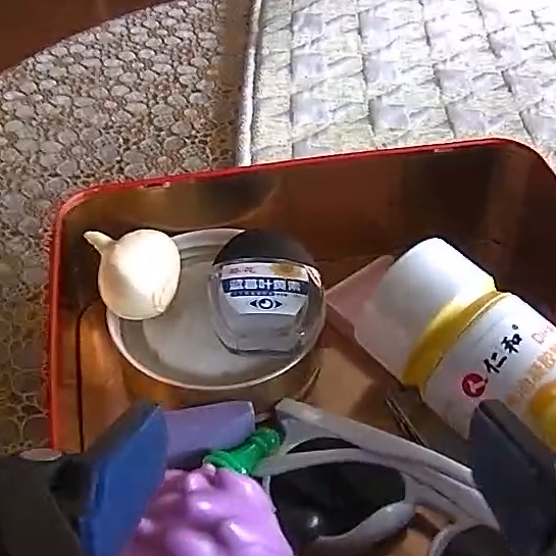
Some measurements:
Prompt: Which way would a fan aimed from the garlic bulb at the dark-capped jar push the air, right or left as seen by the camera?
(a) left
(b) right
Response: b

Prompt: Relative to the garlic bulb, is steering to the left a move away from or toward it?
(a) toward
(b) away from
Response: a

